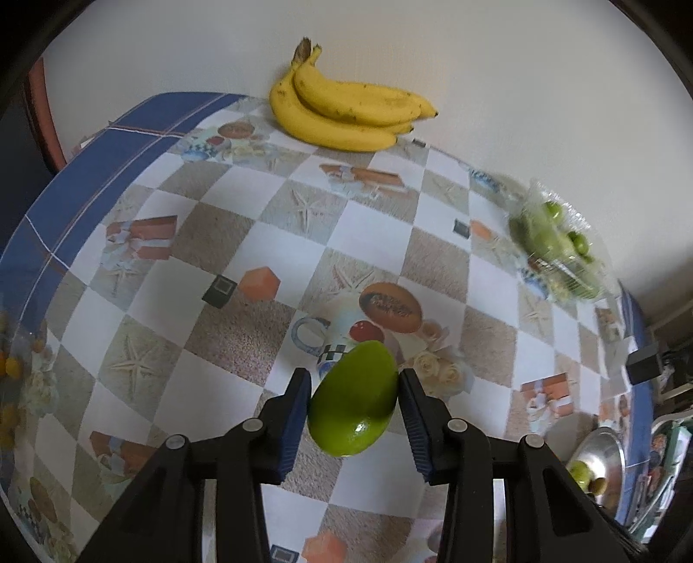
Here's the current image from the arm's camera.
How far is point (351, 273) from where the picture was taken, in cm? ~22 cm
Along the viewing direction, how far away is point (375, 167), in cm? ~28 cm
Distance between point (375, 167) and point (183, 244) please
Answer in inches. ~9 in
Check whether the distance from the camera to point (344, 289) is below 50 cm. yes
